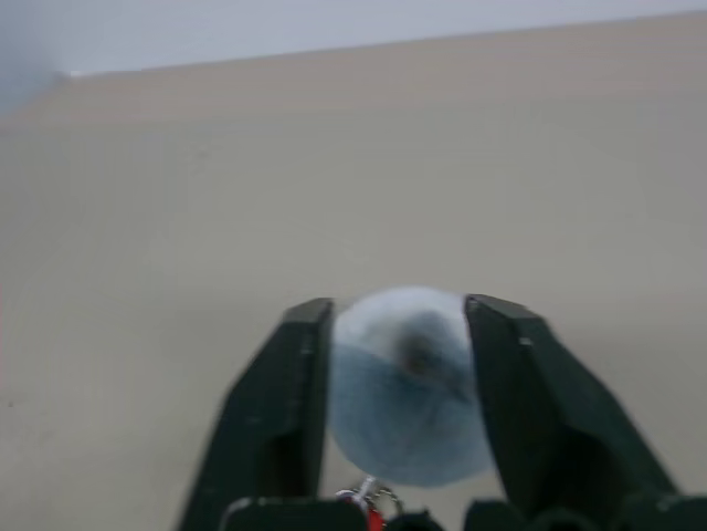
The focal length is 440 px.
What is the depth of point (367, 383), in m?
0.103
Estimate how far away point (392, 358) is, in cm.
10.3
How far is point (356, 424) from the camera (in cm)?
10.2
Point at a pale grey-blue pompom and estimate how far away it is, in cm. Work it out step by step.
Location: (403, 382)
Edge pixels: (384, 291), (418, 485)
Size in pixels = √((418 − 384)² + (485 − 291)²) = 197 px
Actual size ≈ 4.5 cm
Depth = focal length × actual size / size in pixels = 440 × 4.5 / 197 = 10.1 cm
